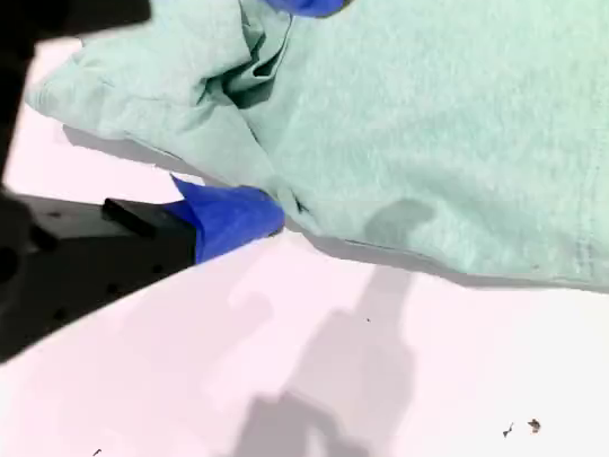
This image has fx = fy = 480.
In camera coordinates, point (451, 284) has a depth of 14cm.
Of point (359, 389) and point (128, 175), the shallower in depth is point (359, 389).
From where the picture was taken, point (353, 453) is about 14cm away.
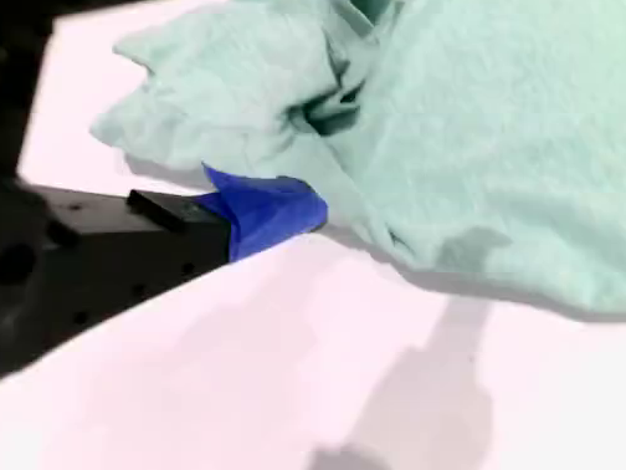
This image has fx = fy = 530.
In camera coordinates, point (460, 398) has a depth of 15cm.
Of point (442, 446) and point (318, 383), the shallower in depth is point (442, 446).
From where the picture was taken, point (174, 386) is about 22cm away.
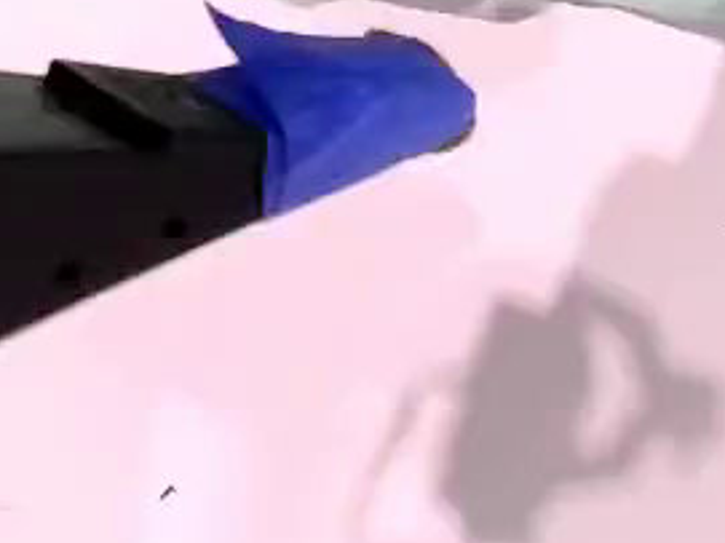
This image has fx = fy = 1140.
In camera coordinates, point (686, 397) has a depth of 16cm.
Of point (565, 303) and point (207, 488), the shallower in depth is point (565, 303).
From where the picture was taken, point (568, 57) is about 16cm away.
